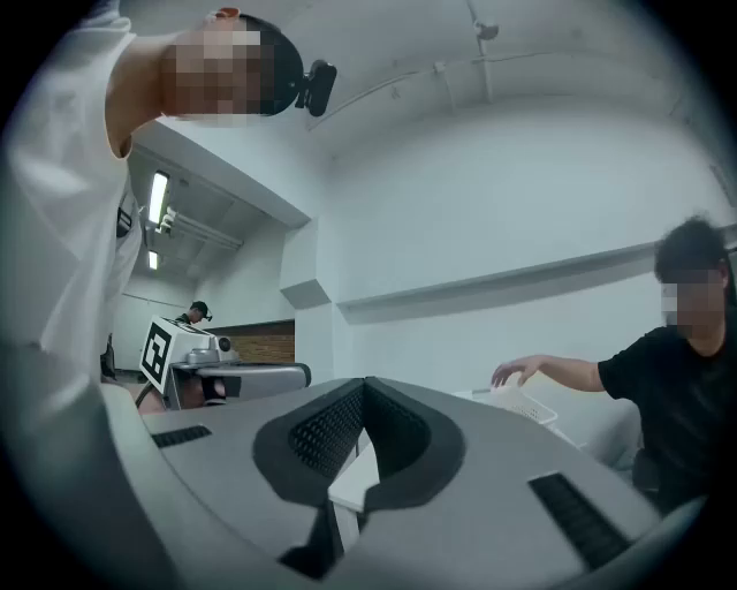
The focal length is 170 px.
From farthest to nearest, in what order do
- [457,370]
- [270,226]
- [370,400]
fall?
1. [270,226]
2. [457,370]
3. [370,400]

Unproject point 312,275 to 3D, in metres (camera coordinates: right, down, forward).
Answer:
(-0.376, -0.101, 1.114)

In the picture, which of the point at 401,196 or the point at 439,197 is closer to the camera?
the point at 439,197

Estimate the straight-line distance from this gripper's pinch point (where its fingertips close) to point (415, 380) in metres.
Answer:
1.017

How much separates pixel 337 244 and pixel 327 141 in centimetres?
147.0

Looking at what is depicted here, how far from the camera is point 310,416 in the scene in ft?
0.202

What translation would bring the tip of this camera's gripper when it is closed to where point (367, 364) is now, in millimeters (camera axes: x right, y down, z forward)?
(-3, 441, 1008)

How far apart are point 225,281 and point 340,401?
3603mm

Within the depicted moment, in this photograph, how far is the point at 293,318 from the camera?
148.2 centimetres

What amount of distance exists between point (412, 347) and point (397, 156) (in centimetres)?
162.4

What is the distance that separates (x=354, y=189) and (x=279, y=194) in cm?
67.7

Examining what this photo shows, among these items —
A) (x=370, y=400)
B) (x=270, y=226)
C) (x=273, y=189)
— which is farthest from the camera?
(x=270, y=226)

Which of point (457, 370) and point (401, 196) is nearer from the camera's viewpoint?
point (457, 370)

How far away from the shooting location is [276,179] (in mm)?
1069

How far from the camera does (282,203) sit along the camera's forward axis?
1128 millimetres

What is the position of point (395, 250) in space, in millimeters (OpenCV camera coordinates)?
(167, -260, 1087)

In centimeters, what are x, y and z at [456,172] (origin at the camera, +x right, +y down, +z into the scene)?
(64.1, -87.5, 105.2)

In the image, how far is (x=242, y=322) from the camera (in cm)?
193.1

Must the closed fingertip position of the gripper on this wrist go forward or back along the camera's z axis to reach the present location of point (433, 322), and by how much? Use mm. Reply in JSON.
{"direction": "forward", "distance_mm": 903}

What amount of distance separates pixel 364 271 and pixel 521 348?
3.458ft

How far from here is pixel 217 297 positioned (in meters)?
2.648

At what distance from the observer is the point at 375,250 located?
3.782 feet

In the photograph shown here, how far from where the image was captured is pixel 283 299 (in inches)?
63.64

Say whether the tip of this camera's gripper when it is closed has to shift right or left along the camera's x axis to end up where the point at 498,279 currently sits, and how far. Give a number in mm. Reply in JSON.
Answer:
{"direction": "right", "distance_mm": 683}

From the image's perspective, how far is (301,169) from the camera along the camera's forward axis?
1.312m

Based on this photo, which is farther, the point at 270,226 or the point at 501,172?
the point at 270,226

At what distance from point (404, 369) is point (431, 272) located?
0.604 metres
